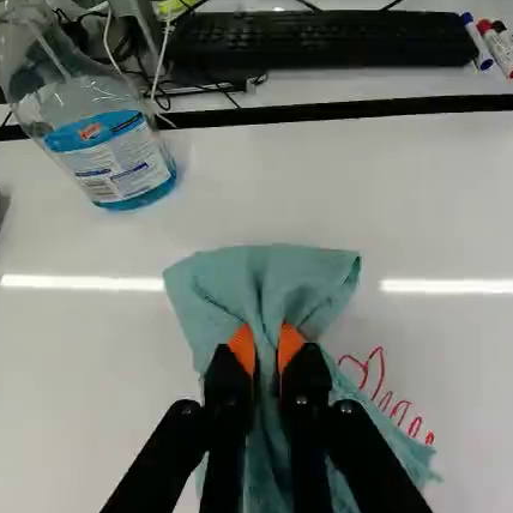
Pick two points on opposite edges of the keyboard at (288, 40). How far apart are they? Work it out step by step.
True size ~ 43.0 cm
Opposite edges: (169, 42), (470, 37)
Apparent size = sqrt((470 - 169)**2 + (42 - 37)**2) = 301 px
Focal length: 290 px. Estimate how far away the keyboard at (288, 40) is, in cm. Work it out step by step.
Depth = focal length * true size / apparent size = 290 * 43.0 / 301 = 41.4 cm
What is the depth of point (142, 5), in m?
0.350
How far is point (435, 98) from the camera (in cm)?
38.8
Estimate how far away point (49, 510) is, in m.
0.232
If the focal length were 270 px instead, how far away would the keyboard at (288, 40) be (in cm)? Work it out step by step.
Depth = focal length * true size / apparent size = 270 * 43.0 / 301 = 38.6 cm
